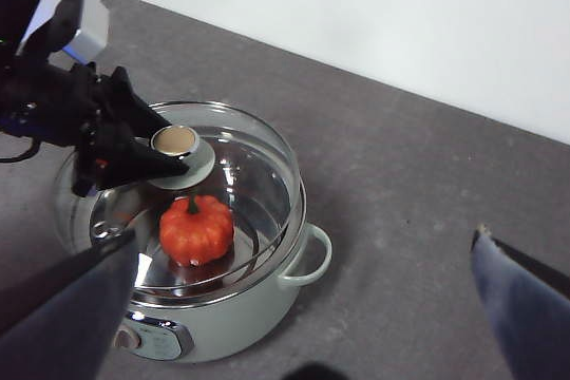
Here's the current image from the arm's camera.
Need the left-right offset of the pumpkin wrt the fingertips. Left by 4.6 inches
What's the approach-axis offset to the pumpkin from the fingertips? 13.2 inches
